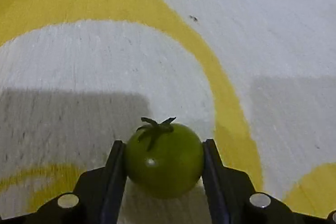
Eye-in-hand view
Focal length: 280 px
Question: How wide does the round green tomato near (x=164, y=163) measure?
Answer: ~1.3 inches

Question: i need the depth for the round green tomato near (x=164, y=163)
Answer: ~4.0 inches

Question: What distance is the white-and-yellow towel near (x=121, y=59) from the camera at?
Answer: ~6.2 inches

